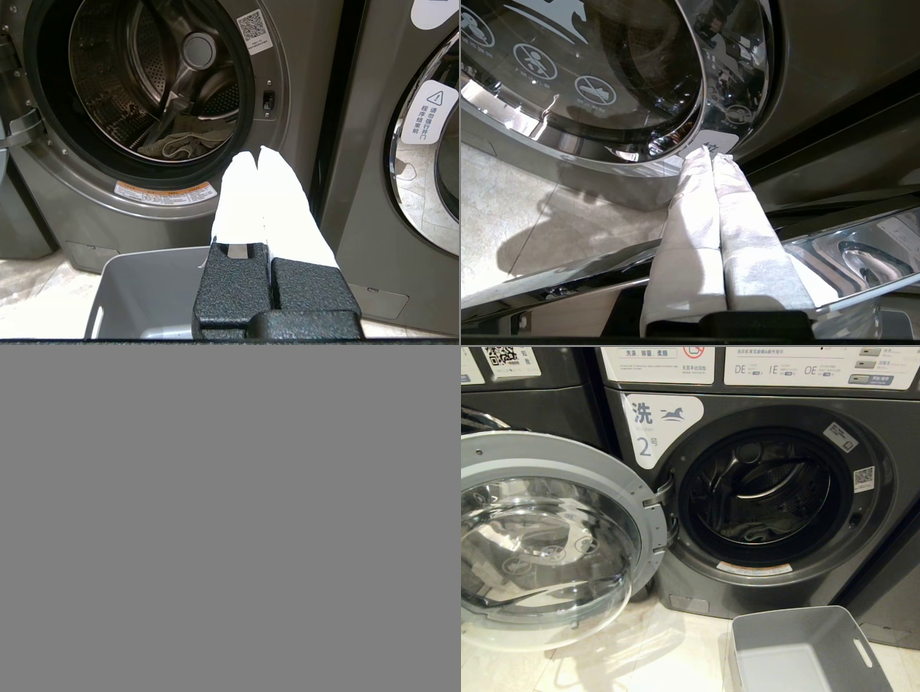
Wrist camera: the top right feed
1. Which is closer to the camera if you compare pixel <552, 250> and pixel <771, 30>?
pixel <771, 30>
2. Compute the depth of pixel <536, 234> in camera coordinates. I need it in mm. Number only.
823
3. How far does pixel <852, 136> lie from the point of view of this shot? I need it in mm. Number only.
398
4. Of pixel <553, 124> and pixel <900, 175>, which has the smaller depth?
pixel <900, 175>
